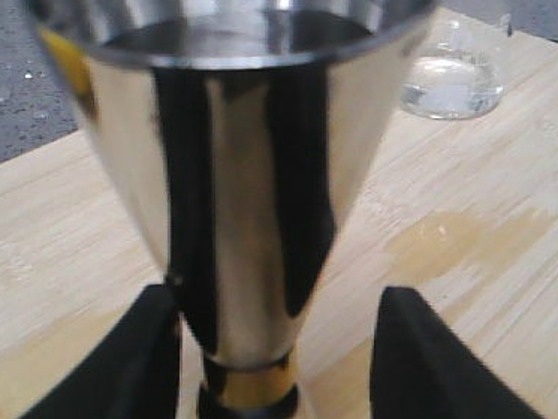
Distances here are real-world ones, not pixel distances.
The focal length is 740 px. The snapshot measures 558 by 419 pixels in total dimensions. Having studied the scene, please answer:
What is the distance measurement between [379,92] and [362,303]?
136mm

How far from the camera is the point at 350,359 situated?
0.188 metres

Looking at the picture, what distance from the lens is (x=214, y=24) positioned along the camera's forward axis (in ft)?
0.307

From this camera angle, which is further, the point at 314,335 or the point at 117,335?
the point at 314,335

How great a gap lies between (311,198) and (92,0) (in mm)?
36

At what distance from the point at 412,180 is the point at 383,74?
6.99 inches

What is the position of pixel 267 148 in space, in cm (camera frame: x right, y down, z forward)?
(-0.1, -0.6, 7.0)

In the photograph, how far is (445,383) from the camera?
0.288 feet

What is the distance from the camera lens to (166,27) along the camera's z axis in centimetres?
9.2

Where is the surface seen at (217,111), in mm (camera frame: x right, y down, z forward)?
(-5, -9, 65)

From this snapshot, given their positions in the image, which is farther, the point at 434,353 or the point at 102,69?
the point at 434,353

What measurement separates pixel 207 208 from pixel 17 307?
0.464 feet

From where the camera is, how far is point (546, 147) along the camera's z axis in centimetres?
25.9

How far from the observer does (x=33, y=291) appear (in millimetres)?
206

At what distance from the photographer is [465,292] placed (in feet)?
0.674

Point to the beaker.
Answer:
(461, 21)

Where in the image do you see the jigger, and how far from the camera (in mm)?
[237, 98], 64 mm

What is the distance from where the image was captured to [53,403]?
81 millimetres

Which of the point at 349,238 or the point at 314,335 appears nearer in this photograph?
the point at 314,335
